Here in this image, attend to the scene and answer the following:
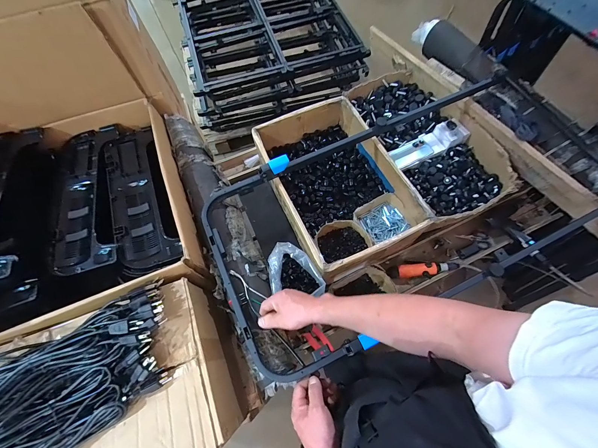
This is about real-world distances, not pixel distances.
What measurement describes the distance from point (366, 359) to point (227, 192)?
1.772ft

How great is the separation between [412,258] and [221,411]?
2.296 ft

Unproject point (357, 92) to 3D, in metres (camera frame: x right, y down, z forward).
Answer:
(0.228, -0.512, 1.055)

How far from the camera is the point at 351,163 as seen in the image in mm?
946

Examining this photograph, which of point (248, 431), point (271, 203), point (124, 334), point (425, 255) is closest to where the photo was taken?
point (124, 334)

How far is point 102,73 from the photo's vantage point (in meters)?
0.75

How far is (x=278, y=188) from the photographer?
78.4 cm

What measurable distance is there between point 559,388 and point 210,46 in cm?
225.6

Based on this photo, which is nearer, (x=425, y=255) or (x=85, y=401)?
(x=85, y=401)

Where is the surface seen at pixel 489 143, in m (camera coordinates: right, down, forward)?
(0.616, -0.259, 0.876)

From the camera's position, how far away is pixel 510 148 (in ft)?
2.81

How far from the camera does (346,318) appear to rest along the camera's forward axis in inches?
19.02

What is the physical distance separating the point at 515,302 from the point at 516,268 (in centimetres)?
20.8

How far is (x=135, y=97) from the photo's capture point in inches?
32.60

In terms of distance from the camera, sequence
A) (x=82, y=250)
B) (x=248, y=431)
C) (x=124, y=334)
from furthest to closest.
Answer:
1. (x=248, y=431)
2. (x=82, y=250)
3. (x=124, y=334)

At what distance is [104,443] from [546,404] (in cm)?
69.0

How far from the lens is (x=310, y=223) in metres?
0.89

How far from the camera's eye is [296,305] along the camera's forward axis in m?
0.53

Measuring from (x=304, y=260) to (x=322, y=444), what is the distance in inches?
14.96

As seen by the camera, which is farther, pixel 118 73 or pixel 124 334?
pixel 118 73

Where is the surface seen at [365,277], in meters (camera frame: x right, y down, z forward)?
(0.210, 0.172, 0.862)

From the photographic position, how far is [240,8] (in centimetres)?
215.4

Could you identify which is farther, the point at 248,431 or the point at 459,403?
the point at 248,431
